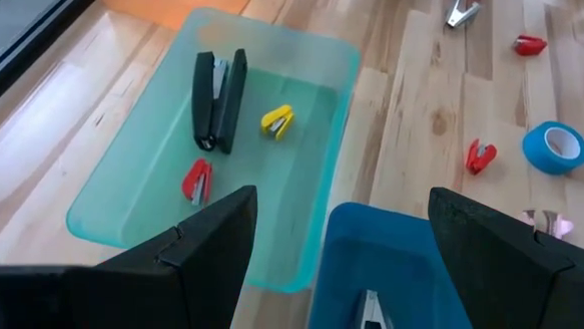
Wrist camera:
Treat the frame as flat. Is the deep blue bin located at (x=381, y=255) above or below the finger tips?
below
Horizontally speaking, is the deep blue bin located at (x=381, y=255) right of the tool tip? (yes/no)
yes
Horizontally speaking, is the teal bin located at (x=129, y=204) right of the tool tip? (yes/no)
no
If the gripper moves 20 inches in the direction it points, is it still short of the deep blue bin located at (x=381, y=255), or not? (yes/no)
no
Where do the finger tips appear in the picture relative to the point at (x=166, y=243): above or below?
above
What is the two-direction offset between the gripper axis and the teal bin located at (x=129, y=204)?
7.4 inches to the left, 3.8 inches down
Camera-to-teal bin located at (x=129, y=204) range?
12.1 inches
